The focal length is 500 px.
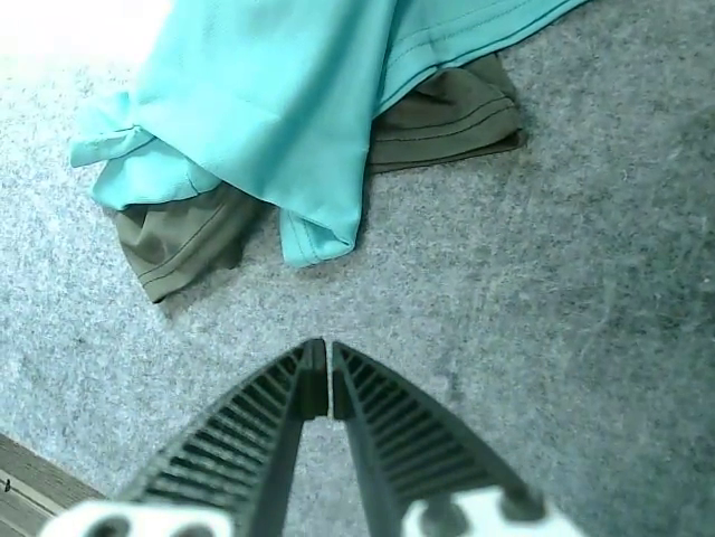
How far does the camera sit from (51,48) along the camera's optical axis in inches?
13.44

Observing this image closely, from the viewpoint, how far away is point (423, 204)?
26.2 centimetres

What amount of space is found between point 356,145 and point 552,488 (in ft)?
0.611

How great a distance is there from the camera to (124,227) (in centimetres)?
29.0

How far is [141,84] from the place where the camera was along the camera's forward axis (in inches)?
10.03

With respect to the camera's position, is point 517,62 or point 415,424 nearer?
point 415,424

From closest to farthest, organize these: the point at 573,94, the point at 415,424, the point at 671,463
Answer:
the point at 415,424 → the point at 671,463 → the point at 573,94

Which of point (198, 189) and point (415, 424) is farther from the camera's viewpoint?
point (198, 189)

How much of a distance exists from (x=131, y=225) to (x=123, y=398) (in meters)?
0.105

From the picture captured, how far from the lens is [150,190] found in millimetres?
268

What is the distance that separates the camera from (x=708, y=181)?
8.89 inches

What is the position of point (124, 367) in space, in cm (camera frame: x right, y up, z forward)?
(-14.0, -5.9, 30.6)

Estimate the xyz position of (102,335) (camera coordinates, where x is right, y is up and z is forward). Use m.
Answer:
(-0.156, -0.040, 0.313)

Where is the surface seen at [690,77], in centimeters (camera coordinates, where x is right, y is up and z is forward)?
(15.4, 8.8, 23.1)

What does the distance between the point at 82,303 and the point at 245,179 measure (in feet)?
0.497

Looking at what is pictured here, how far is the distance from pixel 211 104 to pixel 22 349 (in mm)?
214

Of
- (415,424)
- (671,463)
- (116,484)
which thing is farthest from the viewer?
(116,484)

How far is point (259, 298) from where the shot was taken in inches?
11.19

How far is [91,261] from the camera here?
1.048 feet

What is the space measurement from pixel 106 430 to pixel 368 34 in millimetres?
268

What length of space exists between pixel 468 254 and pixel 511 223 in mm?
25

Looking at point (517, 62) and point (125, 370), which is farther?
point (125, 370)

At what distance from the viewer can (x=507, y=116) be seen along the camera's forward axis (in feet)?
0.760
